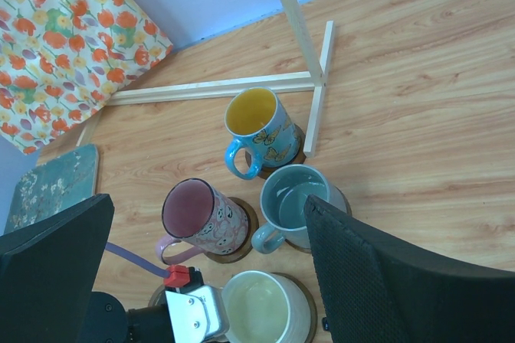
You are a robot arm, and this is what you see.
<question>What distance is the grey-blue cup from the robot's fingertips? A rough figure will do. Use a full sentence.</question>
<answer>The separation between the fingertips and the grey-blue cup measures 35 cm.</answer>
<question>Left or right: where is the coaster at (224,259) relative to the jaws? Use a full sentence.</question>
<answer>From the hand's current position, the coaster at (224,259) is to the right.</answer>
<question>Looking down the gripper's axis, how far ahead of the tips is the coaster at (224,259)? A rough figure will do. Use a full sentence.</question>
<answer>The coaster at (224,259) lies ahead of the gripper tips, along the gripper axis, by 13 cm.</answer>
<question>hmm, the white mug at (264,300)... left of my hand or right? Use a full sentence.</question>
<answer>To grasp the white mug at (264,300), the jaws have to slide right.</answer>
